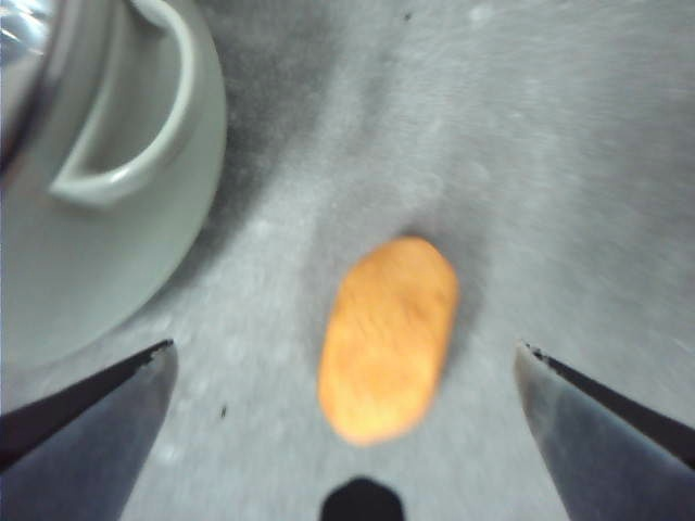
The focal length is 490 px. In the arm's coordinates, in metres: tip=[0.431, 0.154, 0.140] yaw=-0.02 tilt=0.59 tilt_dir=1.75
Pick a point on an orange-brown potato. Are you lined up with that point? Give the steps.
Orange-brown potato: pixel (392, 317)
Where the gripper would land: (376, 356)
Offset right in the image ≈ 0.007 m
Offset up in the image ≈ 0.016 m
Image right, in the arm's axes = (cos(yaw), sin(yaw)) = (cos(-0.02), sin(-0.02)) = (1.000, -0.020)
Image up, in the arm's axes = (-sin(yaw), cos(yaw)) = (0.020, 1.000)
Move = offset right × image right + offset up × image up = 0.007 × (1.000, -0.020) + 0.016 × (0.020, 1.000) = (0.007, 0.016) m
New position = tip + move = (0.431, 0.154) + (0.007, 0.016) = (0.438, 0.170) m
Distance to move = √(0.007² + 0.016²) = 0.017 m
Lined up (within 0.02 m)? 0.017 < 0.02, so yes
